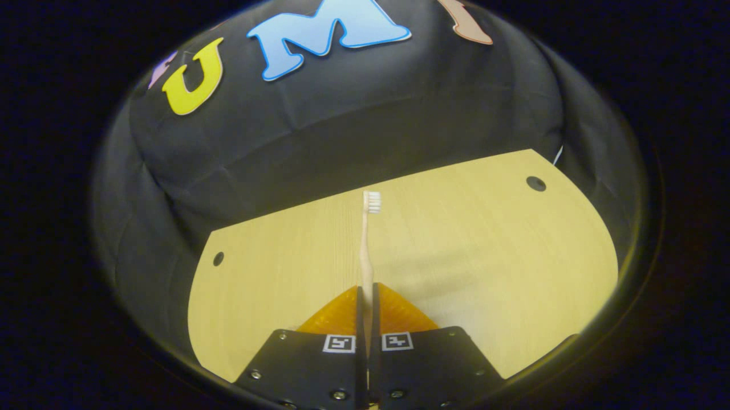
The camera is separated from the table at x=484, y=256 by 24.0 cm.
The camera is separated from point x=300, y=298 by 26.7 cm.
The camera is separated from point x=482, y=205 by 30.3 cm.
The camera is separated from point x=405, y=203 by 37.4 cm.
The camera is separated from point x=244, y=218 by 62.8 cm.
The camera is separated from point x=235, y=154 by 42.1 cm.
